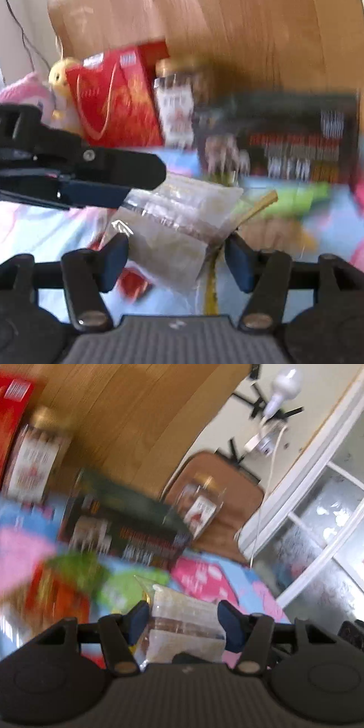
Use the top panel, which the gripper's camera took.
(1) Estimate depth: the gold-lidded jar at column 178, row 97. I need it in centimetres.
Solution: around 42.4 cm
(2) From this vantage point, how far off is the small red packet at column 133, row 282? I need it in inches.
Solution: around 7.9 in
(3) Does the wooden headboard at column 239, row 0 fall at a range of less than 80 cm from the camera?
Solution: yes
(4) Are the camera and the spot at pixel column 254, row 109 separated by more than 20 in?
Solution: no
